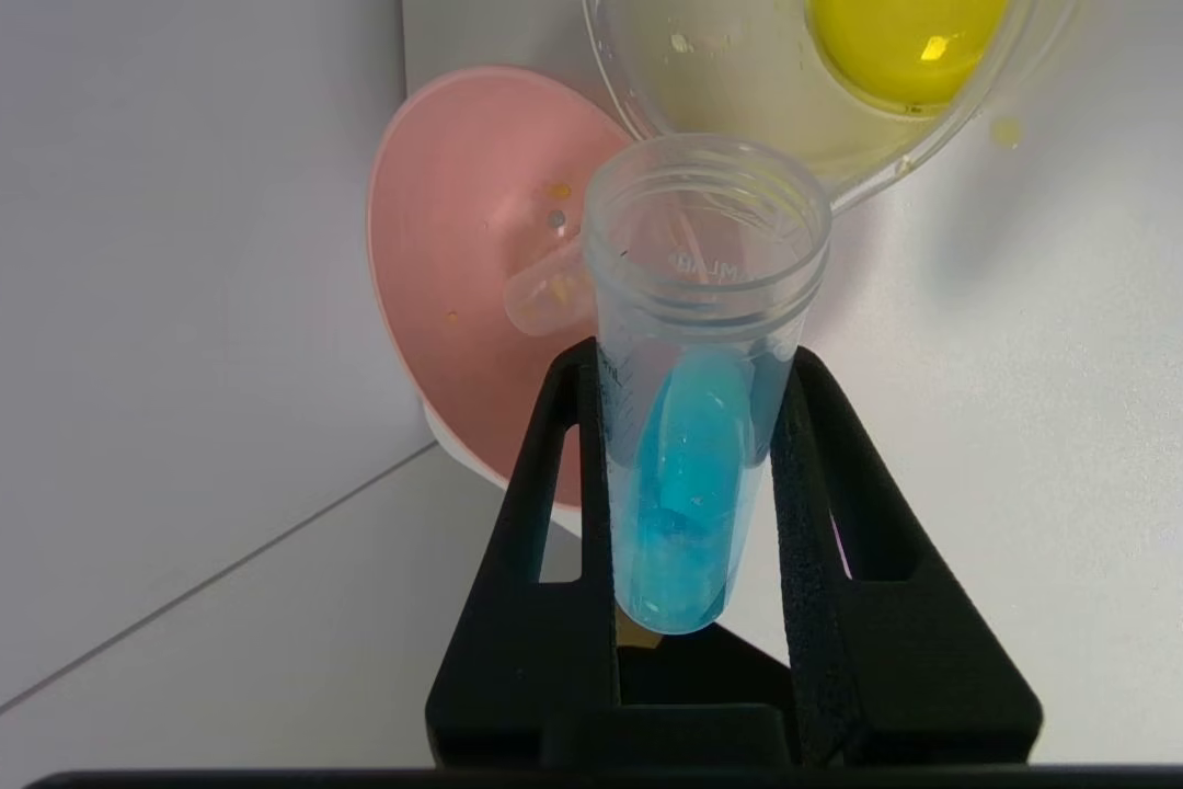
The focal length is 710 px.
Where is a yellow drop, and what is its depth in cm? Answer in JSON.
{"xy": [903, 47], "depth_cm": 20.1}
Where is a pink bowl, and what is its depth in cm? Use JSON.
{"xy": [498, 140], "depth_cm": 25.0}
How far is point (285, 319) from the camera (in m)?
0.318
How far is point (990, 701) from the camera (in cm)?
6.5
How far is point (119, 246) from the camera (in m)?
0.248
